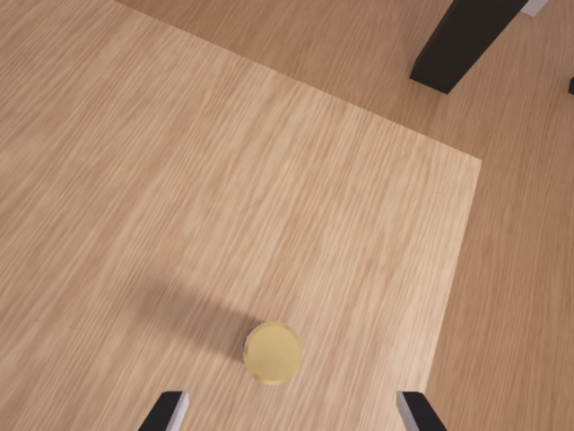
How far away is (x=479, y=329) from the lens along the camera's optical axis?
4.088 feet

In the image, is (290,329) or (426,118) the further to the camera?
(426,118)

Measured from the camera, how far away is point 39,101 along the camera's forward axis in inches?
19.70

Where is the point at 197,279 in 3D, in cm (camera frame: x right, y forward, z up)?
(-11.5, 44.9, -8.2)

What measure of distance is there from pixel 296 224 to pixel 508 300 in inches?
46.44

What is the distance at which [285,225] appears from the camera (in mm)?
486

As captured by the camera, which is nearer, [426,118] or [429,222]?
[429,222]

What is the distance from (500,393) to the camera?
1.185m

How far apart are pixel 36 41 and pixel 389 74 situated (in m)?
1.380

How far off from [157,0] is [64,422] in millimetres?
1675

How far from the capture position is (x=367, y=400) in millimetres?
428

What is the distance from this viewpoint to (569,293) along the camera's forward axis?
1331mm

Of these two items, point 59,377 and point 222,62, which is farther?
point 222,62

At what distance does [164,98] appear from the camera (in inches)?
20.72

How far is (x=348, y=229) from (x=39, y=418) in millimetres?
426

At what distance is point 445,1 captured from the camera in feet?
5.742

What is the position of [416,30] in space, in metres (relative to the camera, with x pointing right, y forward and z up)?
(0.618, 1.665, 0.883)

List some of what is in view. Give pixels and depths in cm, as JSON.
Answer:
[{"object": "can", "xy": [272, 353], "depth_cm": 30.7}]
